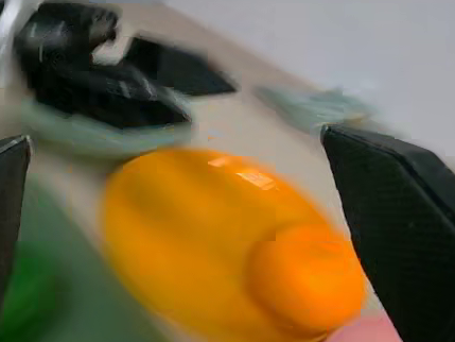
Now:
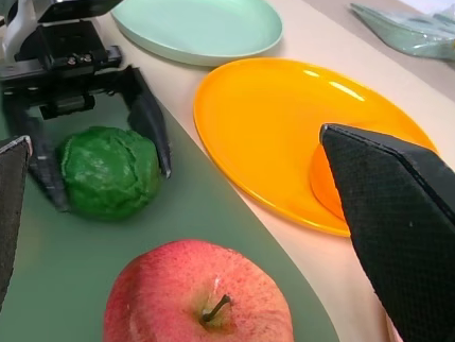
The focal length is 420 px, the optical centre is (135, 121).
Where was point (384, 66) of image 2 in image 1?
[288, 147]
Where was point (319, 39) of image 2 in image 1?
[227, 122]
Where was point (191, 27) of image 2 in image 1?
hidden
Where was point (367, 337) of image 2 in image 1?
out of view
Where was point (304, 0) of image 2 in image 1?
hidden
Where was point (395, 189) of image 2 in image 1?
on the gripper
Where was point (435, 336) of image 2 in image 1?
on the gripper
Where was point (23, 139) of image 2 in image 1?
on the gripper
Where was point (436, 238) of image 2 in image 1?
on the gripper
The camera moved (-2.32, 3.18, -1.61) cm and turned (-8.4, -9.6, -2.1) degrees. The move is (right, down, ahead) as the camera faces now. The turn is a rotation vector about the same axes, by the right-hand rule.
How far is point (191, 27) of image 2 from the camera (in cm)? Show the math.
In image 1: hidden, so can't triangulate
Estimated depth ≈ 46.7 cm
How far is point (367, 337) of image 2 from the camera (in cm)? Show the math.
In image 1: out of view, so can't triangulate
Estimated depth ≈ 22.8 cm
